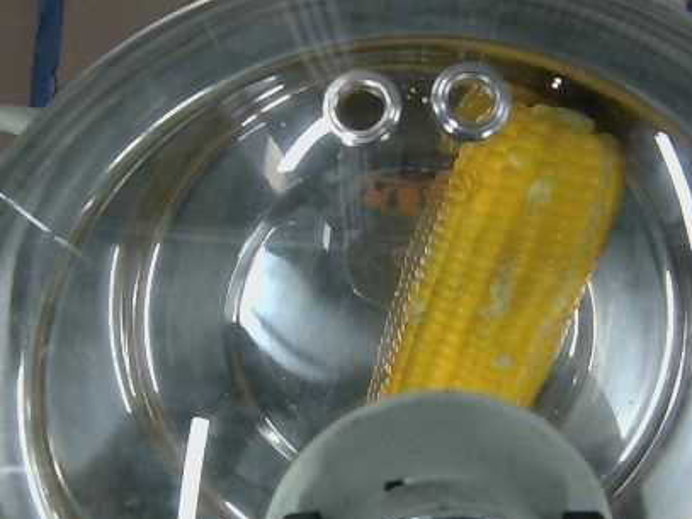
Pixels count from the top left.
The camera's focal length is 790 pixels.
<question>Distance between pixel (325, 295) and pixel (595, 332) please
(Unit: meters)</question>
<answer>0.095 meters</answer>
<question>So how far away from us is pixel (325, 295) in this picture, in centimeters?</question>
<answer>26.9 centimeters</answer>
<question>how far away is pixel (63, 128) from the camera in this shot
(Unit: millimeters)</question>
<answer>186 millimeters</answer>
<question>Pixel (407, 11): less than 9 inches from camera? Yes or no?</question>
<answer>yes</answer>
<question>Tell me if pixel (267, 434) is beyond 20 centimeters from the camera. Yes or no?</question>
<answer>yes</answer>
